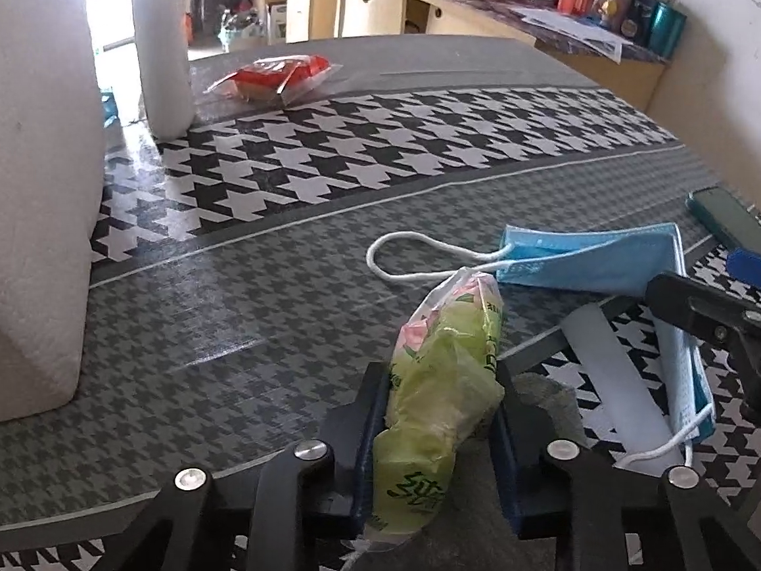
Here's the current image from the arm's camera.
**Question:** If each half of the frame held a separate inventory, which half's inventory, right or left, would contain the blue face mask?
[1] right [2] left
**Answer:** [1]

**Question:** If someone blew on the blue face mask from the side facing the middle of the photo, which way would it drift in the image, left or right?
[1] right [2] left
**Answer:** [1]

